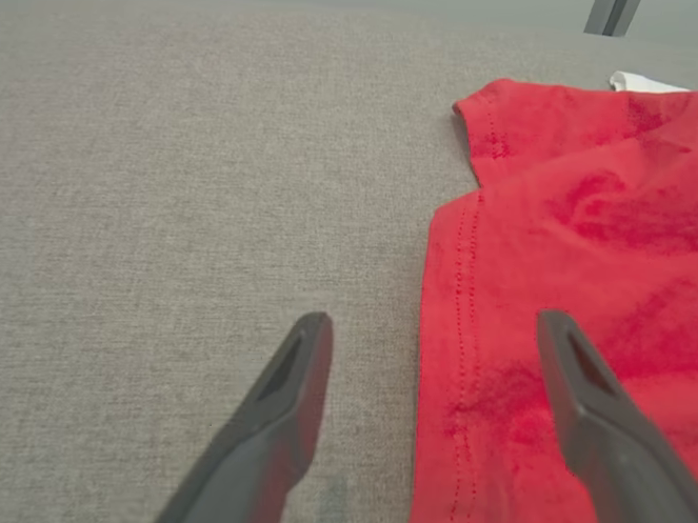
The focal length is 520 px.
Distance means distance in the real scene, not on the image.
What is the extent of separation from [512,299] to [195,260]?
0.13 meters

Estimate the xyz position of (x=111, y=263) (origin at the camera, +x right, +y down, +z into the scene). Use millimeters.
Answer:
(-90, 1, 218)

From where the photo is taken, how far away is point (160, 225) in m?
0.23

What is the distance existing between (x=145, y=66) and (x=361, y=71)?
0.399ft

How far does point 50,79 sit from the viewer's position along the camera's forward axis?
312 millimetres

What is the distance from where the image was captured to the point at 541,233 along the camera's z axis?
7.05 inches

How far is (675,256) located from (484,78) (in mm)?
184

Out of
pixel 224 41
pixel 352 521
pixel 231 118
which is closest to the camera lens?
pixel 352 521

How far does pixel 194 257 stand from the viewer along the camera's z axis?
21.9 centimetres

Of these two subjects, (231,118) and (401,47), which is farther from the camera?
(401,47)

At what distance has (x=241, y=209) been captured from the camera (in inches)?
9.31

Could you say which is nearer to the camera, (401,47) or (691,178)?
(691,178)

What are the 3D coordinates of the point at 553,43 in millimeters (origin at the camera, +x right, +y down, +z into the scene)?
(155, -167, 380)

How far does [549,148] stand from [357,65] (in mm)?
139

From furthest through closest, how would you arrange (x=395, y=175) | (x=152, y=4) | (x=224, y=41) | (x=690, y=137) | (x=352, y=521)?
(x=152, y=4) → (x=224, y=41) → (x=395, y=175) → (x=690, y=137) → (x=352, y=521)

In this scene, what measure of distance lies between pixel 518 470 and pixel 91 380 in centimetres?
14.2

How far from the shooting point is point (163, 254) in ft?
0.72

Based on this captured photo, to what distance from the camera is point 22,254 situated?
222mm

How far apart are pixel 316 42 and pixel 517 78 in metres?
0.13

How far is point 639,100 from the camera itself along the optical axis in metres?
0.25

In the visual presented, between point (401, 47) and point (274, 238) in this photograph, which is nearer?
point (274, 238)

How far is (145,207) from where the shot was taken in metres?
0.24

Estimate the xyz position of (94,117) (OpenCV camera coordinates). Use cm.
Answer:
(-12.4, -7.1, 28.5)
